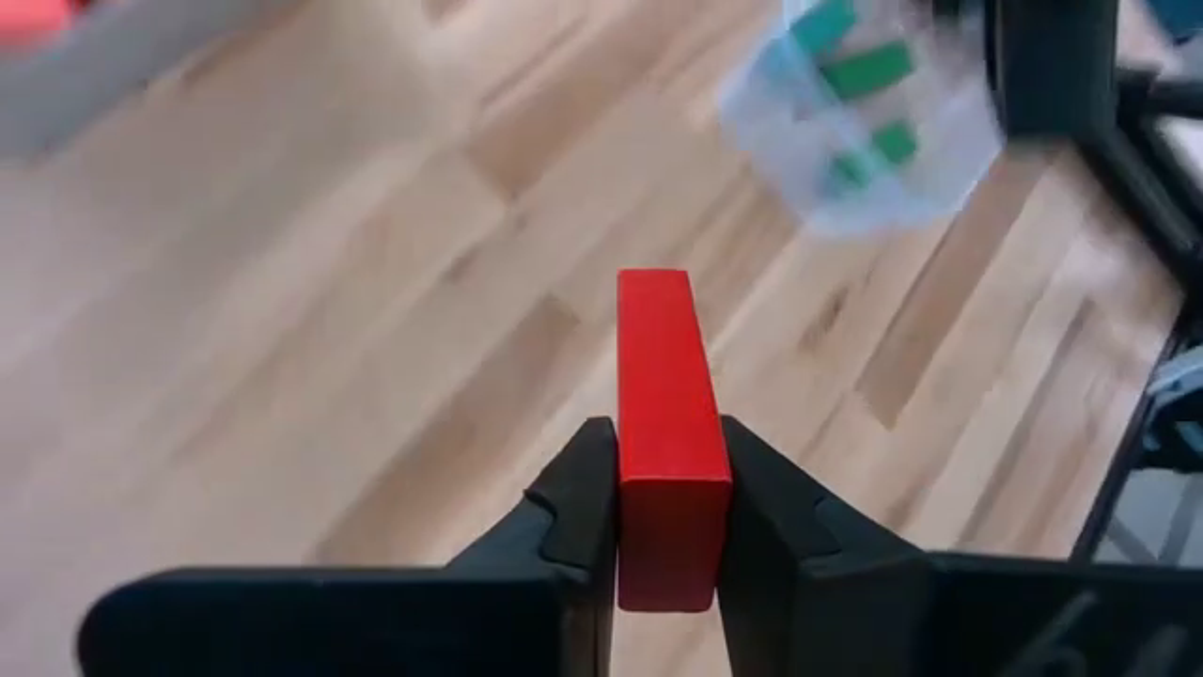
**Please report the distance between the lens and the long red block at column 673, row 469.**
Approximately 8.1 centimetres.

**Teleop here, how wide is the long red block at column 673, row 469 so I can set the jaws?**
That'd be about 1.5 centimetres.

